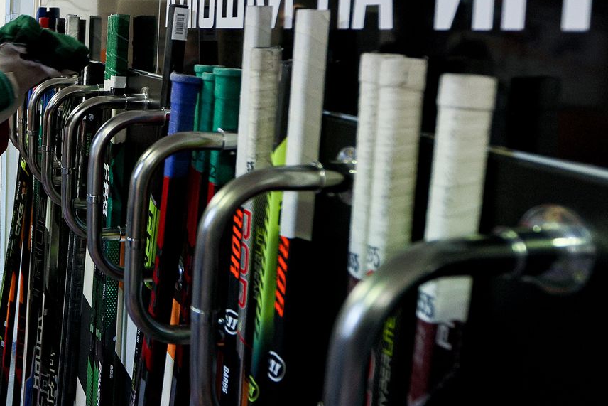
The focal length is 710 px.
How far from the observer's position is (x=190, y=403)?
0.89 metres

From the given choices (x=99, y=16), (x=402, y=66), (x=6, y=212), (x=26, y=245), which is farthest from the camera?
(x=6, y=212)

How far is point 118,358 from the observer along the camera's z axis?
4.85 feet

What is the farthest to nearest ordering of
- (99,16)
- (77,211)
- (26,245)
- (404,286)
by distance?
1. (26,245)
2. (99,16)
3. (77,211)
4. (404,286)

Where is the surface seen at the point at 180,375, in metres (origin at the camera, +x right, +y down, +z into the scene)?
(-0.15, 0.21, 0.89)

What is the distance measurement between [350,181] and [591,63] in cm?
22

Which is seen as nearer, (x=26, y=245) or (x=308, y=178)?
(x=308, y=178)

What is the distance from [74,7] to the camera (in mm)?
1988

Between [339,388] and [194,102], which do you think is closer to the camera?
[339,388]

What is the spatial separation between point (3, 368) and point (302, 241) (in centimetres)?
182

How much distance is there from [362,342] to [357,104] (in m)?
0.30

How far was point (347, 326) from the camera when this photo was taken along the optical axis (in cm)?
42

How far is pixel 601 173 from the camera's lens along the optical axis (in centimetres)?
47

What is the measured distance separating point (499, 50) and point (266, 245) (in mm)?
279

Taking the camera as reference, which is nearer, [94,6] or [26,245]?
[94,6]

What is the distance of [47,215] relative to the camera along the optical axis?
5.86 ft

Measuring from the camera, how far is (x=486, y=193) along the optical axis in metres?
0.54

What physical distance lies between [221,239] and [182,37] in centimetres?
52

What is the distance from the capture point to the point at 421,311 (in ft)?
1.75

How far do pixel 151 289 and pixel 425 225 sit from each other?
557mm

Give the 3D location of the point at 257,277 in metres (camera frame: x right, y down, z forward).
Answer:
(-0.05, 0.07, 0.70)

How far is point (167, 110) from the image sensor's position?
0.95 metres

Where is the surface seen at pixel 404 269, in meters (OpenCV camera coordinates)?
(0.05, 0.04, 0.44)
